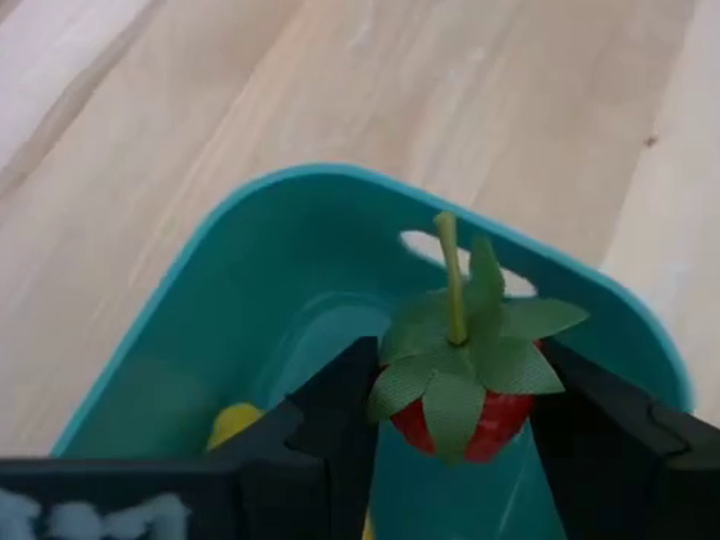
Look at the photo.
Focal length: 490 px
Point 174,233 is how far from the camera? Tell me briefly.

Along the camera's viewing axis, point 174,233 is 16.8 cm out.

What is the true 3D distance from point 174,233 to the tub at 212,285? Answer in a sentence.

The tub at 212,285 lies at a distance from point 174,233 of about 6.6 cm.

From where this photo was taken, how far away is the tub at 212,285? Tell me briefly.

The tub at 212,285 is at a depth of 11.0 cm.

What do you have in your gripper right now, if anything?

I'm holding an artificial-looking strawberry with green leaves and a stem.

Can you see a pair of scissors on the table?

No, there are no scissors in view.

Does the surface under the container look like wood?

Yes, light wood

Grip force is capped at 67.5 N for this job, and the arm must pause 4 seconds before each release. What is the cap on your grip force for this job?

My grip force is capped at 67.5 N.

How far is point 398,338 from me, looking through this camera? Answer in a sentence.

Seen from the camera, point 398,338 lies at a depth of 9.1 cm.

